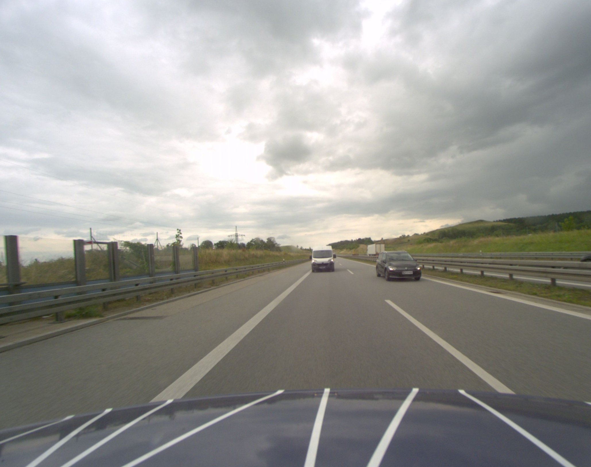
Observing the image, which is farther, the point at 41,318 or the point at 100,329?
the point at 100,329

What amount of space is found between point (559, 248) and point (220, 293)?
33.0 m

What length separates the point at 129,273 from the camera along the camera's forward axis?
13.6 meters

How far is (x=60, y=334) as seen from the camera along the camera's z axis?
637cm

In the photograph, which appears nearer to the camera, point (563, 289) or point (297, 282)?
point (563, 289)

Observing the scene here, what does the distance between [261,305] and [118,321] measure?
3.89 meters

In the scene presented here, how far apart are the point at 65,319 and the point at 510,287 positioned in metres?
14.4

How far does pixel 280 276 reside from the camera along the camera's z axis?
21.2 m

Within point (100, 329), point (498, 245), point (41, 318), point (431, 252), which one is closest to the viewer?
point (41, 318)

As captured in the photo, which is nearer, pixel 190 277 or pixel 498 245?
pixel 190 277

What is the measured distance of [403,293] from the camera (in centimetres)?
971

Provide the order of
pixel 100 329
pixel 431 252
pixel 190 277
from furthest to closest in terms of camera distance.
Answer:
pixel 431 252
pixel 190 277
pixel 100 329

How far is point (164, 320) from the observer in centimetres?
762

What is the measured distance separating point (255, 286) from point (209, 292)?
2.55 m

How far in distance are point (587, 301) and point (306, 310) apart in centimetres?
789

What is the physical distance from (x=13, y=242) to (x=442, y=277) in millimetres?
17115

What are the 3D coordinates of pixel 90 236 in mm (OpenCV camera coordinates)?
(-10375, 235, 14956)

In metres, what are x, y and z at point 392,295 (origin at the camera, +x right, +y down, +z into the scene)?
(3.83, 2.39, 9.62)

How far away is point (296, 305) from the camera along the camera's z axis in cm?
871

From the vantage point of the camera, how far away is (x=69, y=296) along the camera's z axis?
7.33 meters

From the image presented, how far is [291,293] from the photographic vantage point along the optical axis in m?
11.5

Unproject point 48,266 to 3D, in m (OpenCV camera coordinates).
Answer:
(-10.22, 1.48, 12.32)

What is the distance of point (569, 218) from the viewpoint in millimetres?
33452
